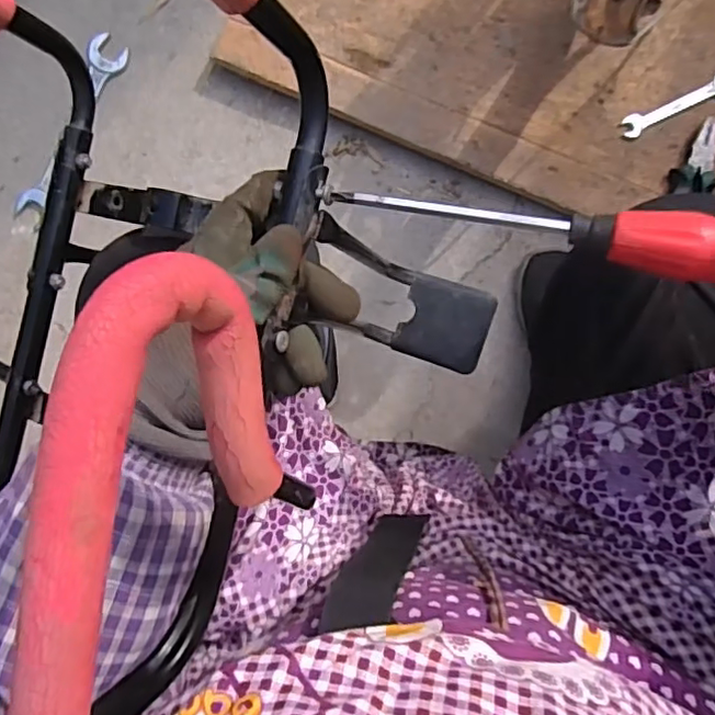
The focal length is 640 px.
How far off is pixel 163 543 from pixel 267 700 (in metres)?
0.105

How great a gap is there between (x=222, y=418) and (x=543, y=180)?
0.720 metres

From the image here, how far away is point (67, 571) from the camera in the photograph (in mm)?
162

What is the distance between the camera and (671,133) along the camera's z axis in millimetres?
863

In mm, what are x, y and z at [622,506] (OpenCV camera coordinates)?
(150, 85, 404)

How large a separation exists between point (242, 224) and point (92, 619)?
0.217m

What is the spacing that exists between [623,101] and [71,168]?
721mm

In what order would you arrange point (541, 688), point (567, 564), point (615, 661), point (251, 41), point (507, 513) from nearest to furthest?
point (541, 688) → point (615, 661) → point (567, 564) → point (507, 513) → point (251, 41)

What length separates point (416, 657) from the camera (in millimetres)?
247

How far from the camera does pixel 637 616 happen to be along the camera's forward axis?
0.397m

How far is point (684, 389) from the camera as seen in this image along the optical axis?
0.389m

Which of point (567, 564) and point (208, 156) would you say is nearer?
point (567, 564)

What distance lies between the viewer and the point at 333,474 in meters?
0.436

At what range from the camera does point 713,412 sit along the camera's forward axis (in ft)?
1.254

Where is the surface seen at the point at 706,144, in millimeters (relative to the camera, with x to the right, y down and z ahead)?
(423, -267, 836)

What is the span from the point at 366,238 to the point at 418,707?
68.8cm

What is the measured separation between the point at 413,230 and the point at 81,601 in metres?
0.752

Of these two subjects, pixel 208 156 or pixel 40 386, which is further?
pixel 208 156

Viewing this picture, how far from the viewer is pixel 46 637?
0.534 feet

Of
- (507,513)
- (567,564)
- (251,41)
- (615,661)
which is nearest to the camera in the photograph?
(615,661)

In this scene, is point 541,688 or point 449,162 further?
point 449,162

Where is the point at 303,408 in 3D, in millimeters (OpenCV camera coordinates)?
(-40, 33, 440)

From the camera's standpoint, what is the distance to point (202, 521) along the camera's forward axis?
12.52 inches
